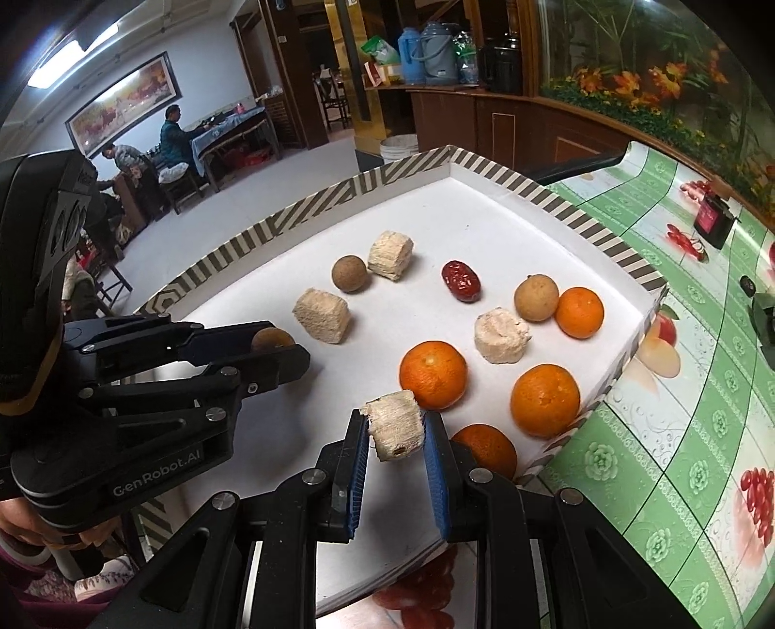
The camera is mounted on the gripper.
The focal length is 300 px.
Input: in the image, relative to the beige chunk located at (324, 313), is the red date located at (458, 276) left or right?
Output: right
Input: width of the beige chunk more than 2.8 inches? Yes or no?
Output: No.
